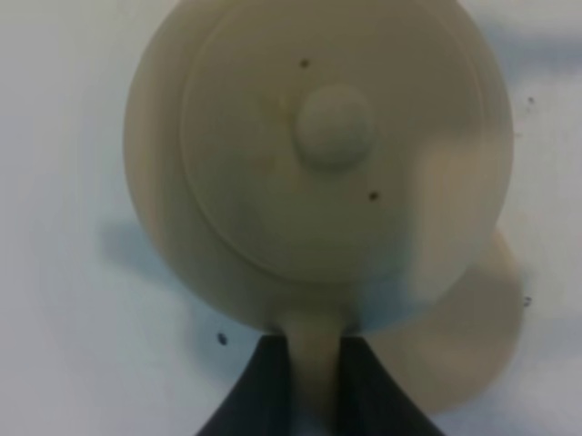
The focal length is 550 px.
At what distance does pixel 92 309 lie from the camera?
0.317 metres

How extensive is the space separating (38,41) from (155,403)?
8.01 inches

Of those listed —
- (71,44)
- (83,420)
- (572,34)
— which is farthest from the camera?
(83,420)

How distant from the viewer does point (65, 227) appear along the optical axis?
0.307 meters

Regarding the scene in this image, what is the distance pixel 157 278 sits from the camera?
0.288 metres

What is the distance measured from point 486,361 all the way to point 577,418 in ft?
0.138

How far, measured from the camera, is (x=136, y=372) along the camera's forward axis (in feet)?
1.038

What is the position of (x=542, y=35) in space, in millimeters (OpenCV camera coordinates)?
(83, -59, 184)

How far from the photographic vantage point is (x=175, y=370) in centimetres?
30.2

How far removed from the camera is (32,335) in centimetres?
34.2

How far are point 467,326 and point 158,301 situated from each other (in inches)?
6.28

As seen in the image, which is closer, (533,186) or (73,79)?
(533,186)

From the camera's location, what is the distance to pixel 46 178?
0.993 ft

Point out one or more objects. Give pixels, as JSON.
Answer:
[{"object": "big round saucer", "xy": [477, 349]}]

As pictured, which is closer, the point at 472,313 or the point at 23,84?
the point at 472,313

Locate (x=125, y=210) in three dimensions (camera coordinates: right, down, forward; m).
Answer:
(-0.084, -0.003, 0.284)

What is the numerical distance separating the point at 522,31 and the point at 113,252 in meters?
0.220

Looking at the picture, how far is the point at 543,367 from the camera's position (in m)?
0.215
